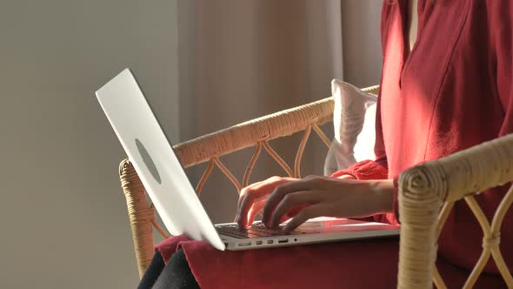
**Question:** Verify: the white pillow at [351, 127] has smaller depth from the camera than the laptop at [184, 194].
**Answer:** Nope

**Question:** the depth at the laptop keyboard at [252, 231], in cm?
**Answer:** 139.7

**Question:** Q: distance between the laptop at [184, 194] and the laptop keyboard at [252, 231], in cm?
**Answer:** 14.4

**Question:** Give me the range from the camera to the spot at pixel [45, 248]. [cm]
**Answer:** 230.7

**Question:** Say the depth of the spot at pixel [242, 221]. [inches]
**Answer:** 57.3

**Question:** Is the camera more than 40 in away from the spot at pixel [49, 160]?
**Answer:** Yep

